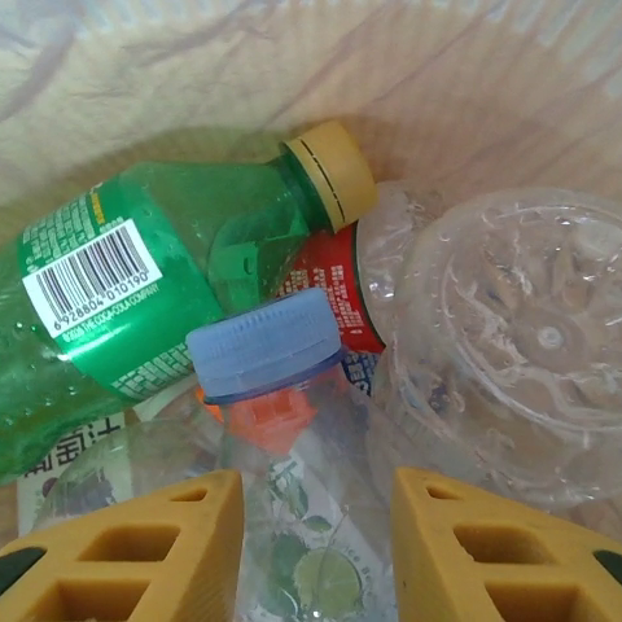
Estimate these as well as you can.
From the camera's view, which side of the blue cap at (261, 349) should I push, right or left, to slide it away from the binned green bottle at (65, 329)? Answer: left
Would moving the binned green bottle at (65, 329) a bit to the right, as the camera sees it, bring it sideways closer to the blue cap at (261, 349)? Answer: yes
